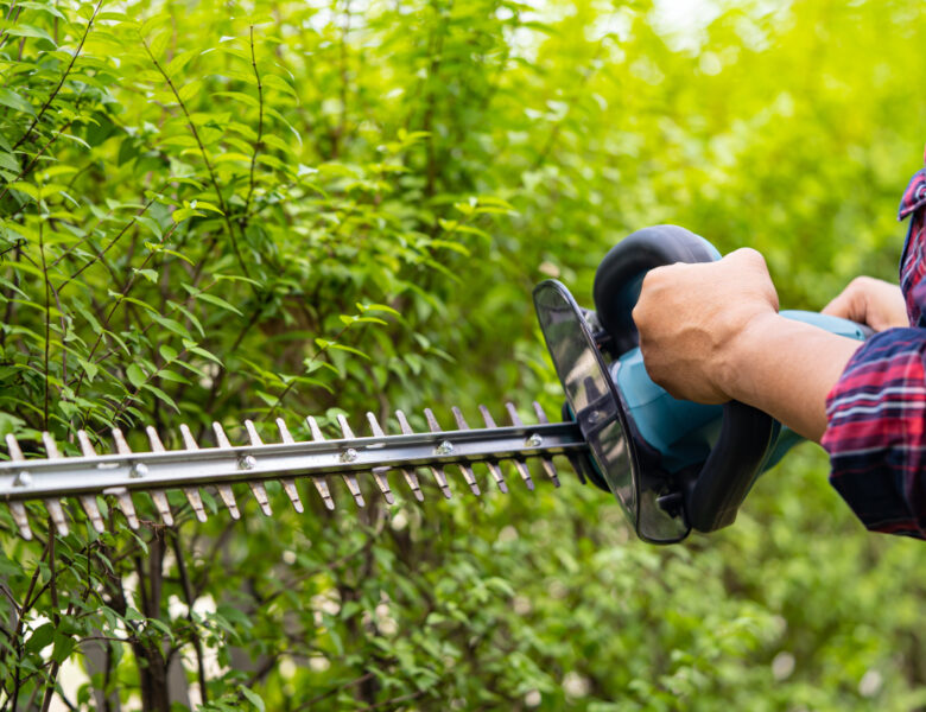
closer to viewer the twig at (205, 158) vs the black rubber handle at (739, 418) = black rubber handle
true length of the twig at (205, 158) (m) = 0.215
the twig at (205, 158) to the black rubber handle at (739, 418) straight line (m) = 0.463
